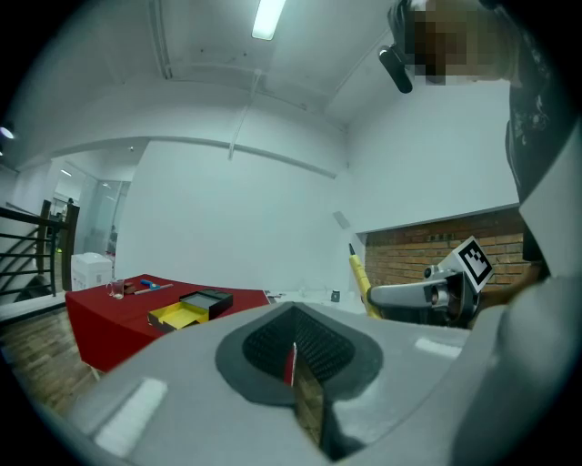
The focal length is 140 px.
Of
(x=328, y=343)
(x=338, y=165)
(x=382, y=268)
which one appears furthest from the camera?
(x=338, y=165)

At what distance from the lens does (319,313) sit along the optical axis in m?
0.09

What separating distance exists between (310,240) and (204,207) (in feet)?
3.65

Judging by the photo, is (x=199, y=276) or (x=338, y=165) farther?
(x=338, y=165)

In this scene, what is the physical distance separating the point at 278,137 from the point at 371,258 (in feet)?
5.82

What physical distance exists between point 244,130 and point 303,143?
728mm

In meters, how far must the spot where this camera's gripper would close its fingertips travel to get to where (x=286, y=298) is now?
1.10

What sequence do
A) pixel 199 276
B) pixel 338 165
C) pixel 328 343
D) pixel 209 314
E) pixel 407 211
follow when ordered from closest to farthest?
pixel 328 343
pixel 209 314
pixel 407 211
pixel 199 276
pixel 338 165

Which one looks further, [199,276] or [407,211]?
[199,276]

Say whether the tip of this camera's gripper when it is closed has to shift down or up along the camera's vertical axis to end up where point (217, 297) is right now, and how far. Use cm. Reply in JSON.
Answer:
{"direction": "down", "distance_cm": 31.8}

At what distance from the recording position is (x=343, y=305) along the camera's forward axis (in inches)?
37.43

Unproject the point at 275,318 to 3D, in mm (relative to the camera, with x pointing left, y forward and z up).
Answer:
(11, 78, -53)

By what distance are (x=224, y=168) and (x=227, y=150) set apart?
23.8cm

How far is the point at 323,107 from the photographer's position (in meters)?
1.61

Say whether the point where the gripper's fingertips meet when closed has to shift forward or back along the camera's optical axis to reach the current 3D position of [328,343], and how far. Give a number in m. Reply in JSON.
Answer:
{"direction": "back", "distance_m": 0.047}

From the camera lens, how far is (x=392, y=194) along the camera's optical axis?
43.53 inches

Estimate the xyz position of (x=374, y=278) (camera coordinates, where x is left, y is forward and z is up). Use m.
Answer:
(-0.883, 1.323, -0.497)

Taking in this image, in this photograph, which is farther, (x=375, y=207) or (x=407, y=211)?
(x=375, y=207)

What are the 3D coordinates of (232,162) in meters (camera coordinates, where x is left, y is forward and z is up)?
(0.631, 1.271, 0.741)

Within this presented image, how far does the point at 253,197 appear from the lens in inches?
51.40

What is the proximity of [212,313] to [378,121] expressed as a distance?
2.37m

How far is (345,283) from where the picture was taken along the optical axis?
1.55 meters

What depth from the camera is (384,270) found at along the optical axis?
1.23m

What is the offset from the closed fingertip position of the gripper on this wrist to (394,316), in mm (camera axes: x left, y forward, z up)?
(-119, 23, -51)

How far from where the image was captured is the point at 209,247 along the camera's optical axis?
1.12 m

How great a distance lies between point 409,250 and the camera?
1.01 m

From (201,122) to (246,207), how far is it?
3.931ft
